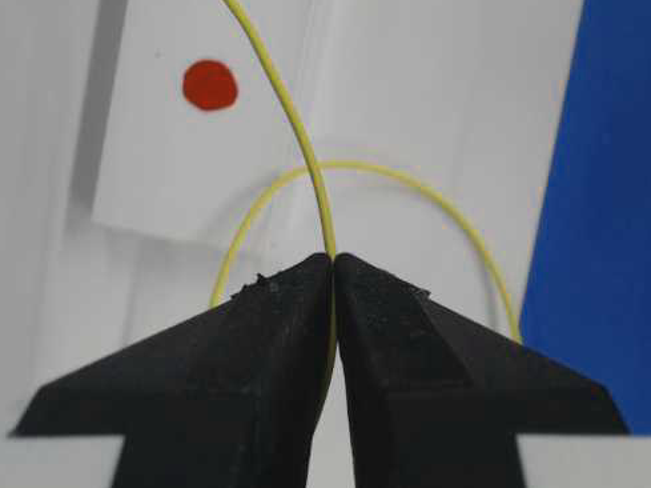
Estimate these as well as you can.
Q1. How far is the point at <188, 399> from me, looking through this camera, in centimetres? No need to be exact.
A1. 7 cm.

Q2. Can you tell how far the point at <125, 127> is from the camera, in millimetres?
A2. 256 mm.

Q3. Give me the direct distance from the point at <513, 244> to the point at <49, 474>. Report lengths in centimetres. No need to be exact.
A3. 24 cm.

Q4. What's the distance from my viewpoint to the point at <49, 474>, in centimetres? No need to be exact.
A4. 7 cm.

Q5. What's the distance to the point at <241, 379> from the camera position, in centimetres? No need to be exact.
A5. 8 cm.

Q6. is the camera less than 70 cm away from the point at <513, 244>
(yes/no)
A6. Yes.

